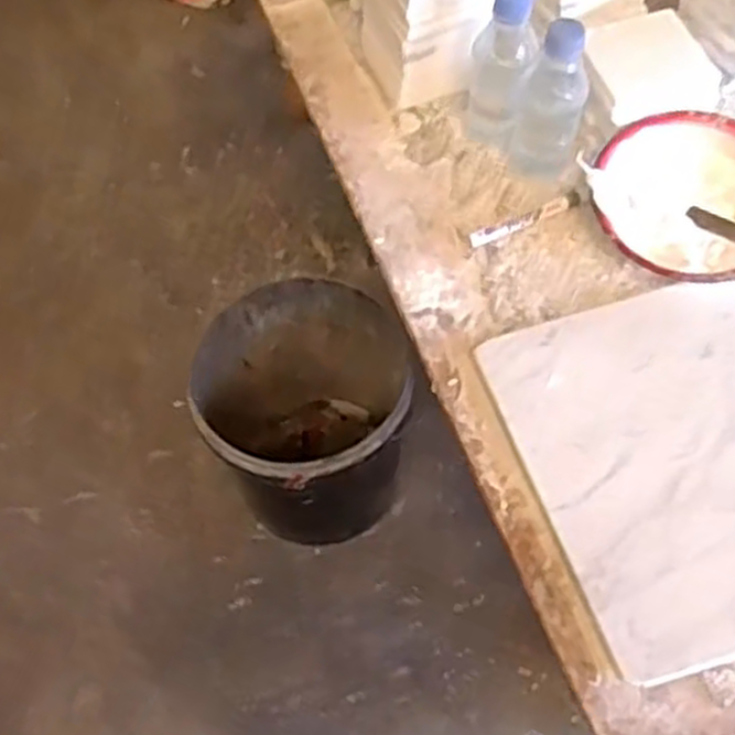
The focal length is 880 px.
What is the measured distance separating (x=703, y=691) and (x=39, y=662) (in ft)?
3.89

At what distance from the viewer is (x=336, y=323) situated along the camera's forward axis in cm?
144.9

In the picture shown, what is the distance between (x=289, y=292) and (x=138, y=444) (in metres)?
0.47

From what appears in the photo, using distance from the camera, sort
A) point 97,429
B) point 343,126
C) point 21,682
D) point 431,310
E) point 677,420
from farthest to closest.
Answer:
point 97,429 → point 21,682 → point 343,126 → point 431,310 → point 677,420

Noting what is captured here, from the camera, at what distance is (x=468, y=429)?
748 millimetres

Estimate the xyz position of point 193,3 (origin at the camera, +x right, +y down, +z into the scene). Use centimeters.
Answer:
(-46.7, -96.7, 237.2)

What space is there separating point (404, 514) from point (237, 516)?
301 millimetres

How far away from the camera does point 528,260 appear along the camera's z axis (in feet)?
2.75

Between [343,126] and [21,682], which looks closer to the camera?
[343,126]

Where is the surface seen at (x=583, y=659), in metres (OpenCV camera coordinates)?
(0.157, 0.214, 0.648)

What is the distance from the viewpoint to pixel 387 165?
911 mm

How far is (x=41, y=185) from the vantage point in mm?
2059

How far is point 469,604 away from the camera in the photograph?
1484 mm

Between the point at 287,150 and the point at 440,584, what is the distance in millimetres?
1069

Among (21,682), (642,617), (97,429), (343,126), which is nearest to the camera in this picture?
(642,617)

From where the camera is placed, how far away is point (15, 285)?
1907 millimetres

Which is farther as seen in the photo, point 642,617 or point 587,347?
point 587,347

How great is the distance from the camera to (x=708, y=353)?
2.521ft

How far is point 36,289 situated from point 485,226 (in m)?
1.35

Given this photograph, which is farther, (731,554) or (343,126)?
(343,126)

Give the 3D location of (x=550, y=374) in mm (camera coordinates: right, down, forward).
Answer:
(153, 6, 758)

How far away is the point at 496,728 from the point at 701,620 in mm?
845

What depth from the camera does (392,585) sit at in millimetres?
1522
